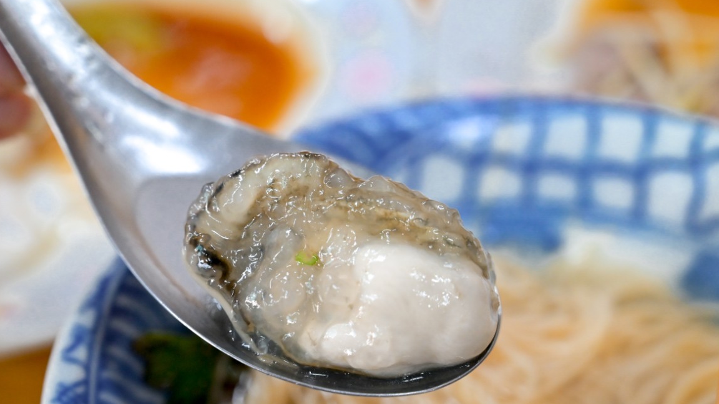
Q: Find the depth of the metal spoon seen at [145, 163].
A) 56.5 centimetres B) 32.9 centimetres C) 19.2 centimetres D) 96.8 centimetres
A: C) 19.2 centimetres
Q: Find the depth of the cooked oyster seen at [343, 267].
A) 28.7 centimetres B) 16.5 centimetres
A: B) 16.5 centimetres
Q: Please work out how wide the cooked oyster seen at [343, 267] is.
A) 6.2 centimetres B) 4.1 centimetres C) 2.7 centimetres
A: C) 2.7 centimetres
Q: How long is the cooked oyster seen at [343, 267] in actual size?
A) 4.4 centimetres B) 9.5 centimetres C) 2.1 centimetres D) 20.2 centimetres
A: A) 4.4 centimetres
